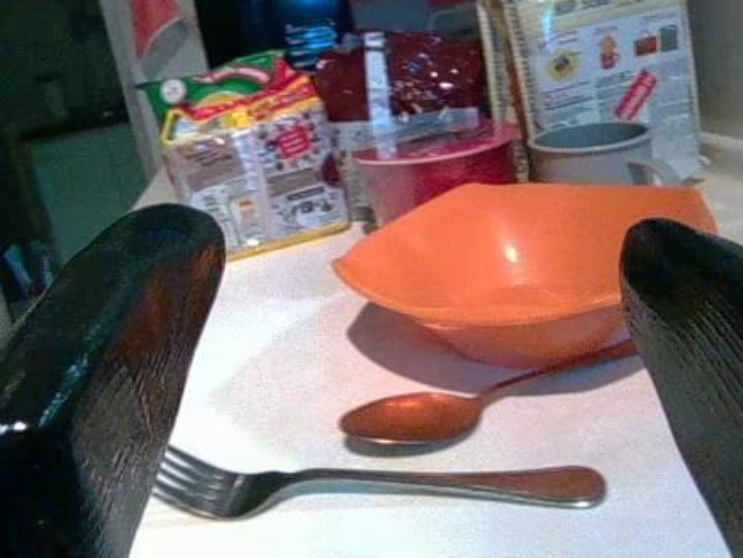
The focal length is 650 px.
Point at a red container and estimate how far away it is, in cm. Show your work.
Position in the image: (426, 168)
Edges: (366, 189), (512, 142)
Size in the image = sqrt((512 - 366)^2 + (189 - 142)^2) = 153 px
Real size ≈ 11.3 cm
Distance = focal length * real size / size in the image = 650 * 11.3 / 153 = 48.0 cm
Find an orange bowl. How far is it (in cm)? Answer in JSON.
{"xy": [505, 269], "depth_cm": 41.2}
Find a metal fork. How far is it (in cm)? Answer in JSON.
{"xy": [211, 491], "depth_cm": 26.7}
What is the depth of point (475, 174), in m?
0.464
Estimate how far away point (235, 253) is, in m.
0.568
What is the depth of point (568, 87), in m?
0.492
